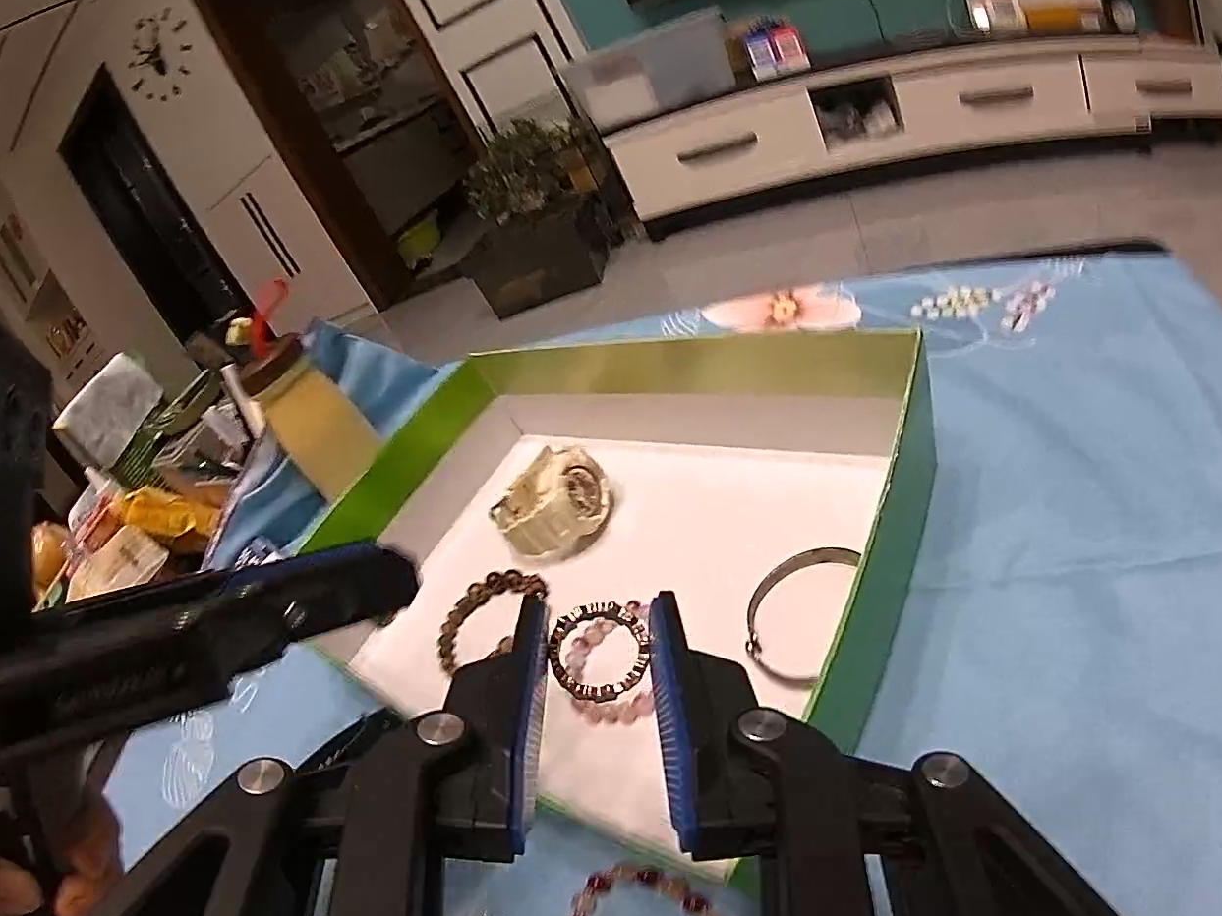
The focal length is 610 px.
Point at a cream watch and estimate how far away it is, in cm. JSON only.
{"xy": [560, 498], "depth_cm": 29.6}
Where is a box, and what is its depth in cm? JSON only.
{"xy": [740, 454], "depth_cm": 31.2}
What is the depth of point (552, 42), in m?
1.643
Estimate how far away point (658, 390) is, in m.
0.314
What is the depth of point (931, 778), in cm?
6.4
